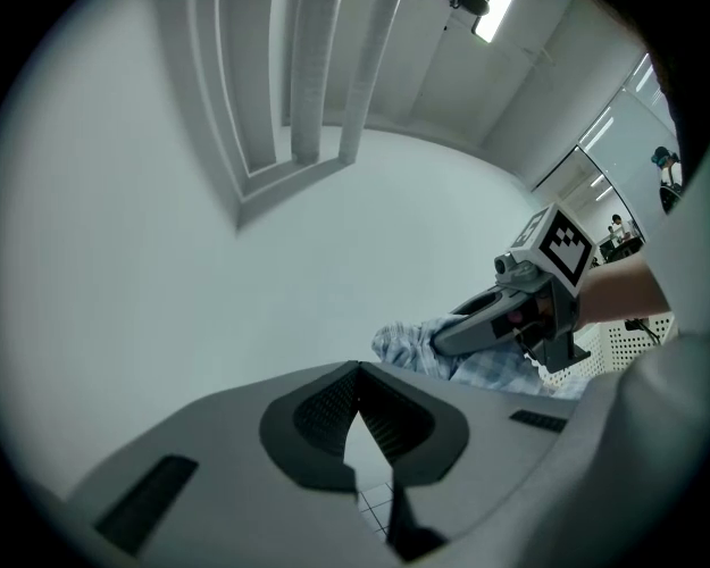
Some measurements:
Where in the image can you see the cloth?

[414, 340]

